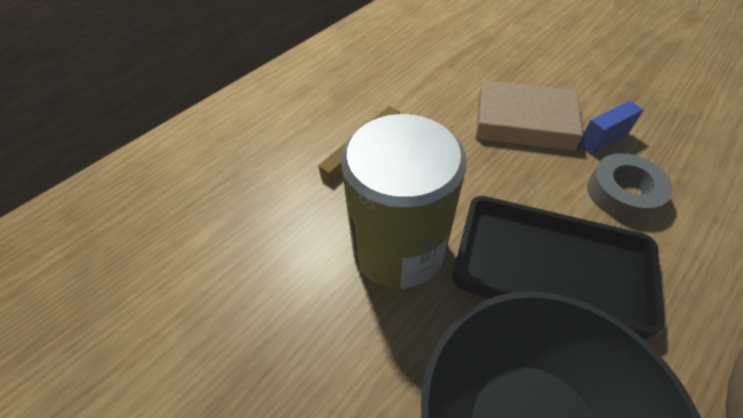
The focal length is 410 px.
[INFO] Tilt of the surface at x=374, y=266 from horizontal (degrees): 90
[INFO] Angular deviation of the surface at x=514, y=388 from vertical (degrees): 90
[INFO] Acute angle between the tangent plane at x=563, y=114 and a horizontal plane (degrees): 0
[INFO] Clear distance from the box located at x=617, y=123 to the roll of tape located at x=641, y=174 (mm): 18
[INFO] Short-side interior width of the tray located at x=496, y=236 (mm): 71
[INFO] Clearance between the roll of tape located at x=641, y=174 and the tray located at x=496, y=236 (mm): 23
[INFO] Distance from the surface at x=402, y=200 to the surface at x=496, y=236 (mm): 138
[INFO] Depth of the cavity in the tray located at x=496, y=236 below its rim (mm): 12
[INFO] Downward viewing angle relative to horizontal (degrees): 54
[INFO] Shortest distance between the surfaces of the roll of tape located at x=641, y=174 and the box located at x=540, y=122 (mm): 28
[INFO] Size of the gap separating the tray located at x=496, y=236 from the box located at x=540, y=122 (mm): 83
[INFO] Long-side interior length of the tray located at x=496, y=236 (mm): 130
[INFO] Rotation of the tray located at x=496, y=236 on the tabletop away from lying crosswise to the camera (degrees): 19
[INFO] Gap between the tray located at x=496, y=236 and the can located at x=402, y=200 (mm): 9
